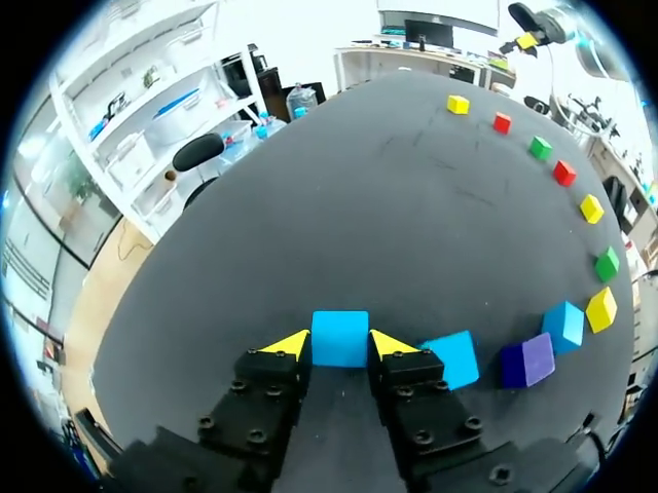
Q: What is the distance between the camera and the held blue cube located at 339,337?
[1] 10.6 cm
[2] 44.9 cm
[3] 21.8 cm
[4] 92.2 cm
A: 1
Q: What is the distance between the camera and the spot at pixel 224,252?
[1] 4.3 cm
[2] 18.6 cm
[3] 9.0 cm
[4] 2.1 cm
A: 2
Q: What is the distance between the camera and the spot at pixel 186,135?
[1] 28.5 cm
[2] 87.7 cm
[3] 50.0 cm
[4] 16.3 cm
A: 2
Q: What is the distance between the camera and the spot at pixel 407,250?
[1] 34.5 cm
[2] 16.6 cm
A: 2
